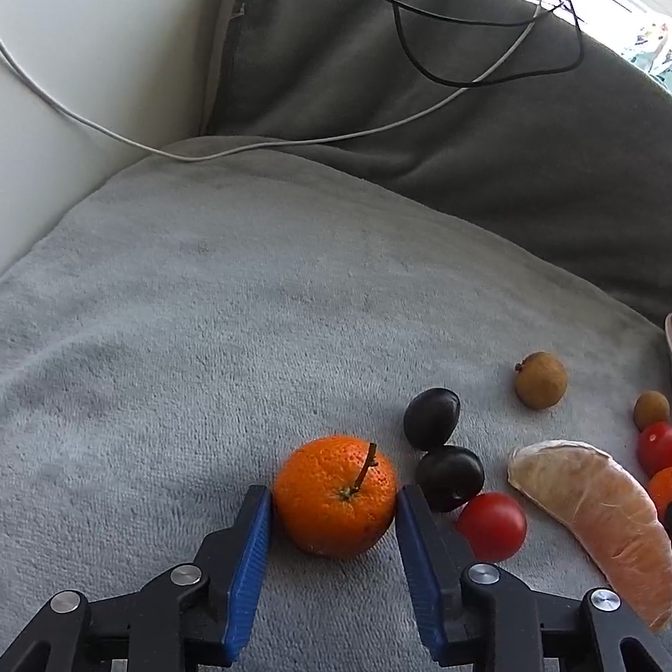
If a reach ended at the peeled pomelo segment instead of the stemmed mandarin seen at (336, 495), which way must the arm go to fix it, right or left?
left

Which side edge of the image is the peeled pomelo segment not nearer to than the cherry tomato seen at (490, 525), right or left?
left

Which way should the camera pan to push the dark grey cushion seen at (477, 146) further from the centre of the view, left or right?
left

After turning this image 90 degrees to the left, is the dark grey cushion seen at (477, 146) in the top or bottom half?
top

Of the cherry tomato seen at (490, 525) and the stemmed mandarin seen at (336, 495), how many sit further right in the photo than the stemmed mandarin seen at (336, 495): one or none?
one

